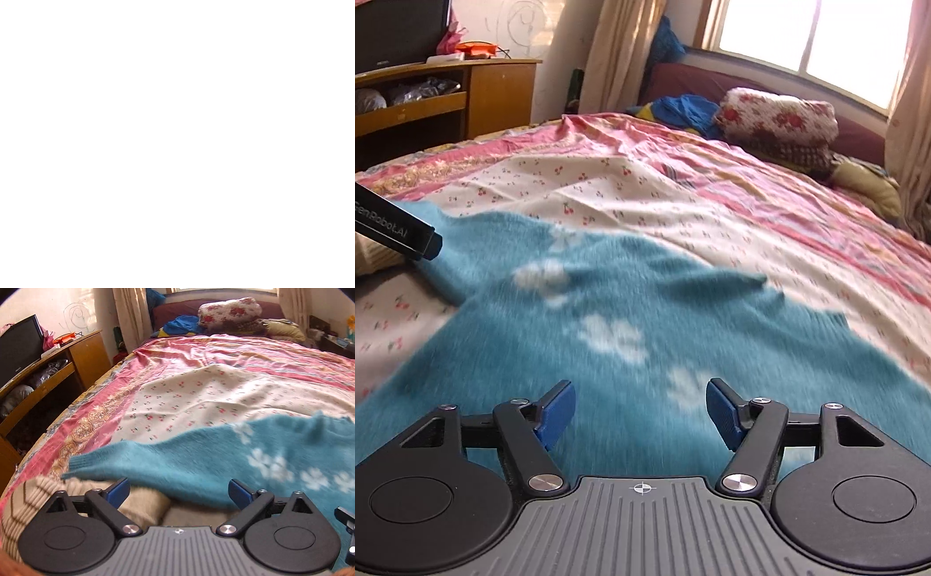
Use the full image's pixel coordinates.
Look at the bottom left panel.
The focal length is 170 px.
(1) Depth estimate for the point at (69, 387), please. Measure in mm. Reply in plain English.
Solution: The image puts the point at (69, 387) at a depth of 914 mm.
(2) Which has more distance from the camera: the fuzzy teal sweater seen at (222, 461) or the cherry-print sheet seen at (200, 398)? Reply in plain English.
Solution: Of the cherry-print sheet seen at (200, 398) and the fuzzy teal sweater seen at (222, 461), the more distant from the viewpoint is the cherry-print sheet.
(3) Find the distance between the cherry-print sheet seen at (200, 398) and the wooden TV stand seen at (56, 376). Measure in mm. Reply in plain English.
Solution: distance from the cherry-print sheet seen at (200, 398) to the wooden TV stand seen at (56, 376) is roughly 877 mm
(4) farther from camera: the point at (319, 425) than the wooden TV stand seen at (56, 376)? Answer yes or no.
Solution: no
(5) So how far away from us is the point at (125, 391) in this picture in mm? Reply in plain English.
Solution: The point at (125, 391) appears at a camera distance of 465 mm.
(6) distance camera the point at (142, 390)
Measure in mm. Reply in plain English.
Solution: Relative to the camera, the point at (142, 390) sits at a depth of 421 mm.
